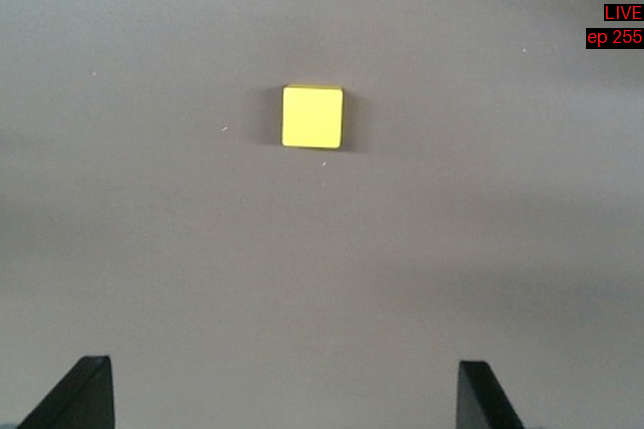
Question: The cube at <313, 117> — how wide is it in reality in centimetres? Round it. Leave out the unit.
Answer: 5

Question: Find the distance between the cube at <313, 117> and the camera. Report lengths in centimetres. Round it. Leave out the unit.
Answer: 50

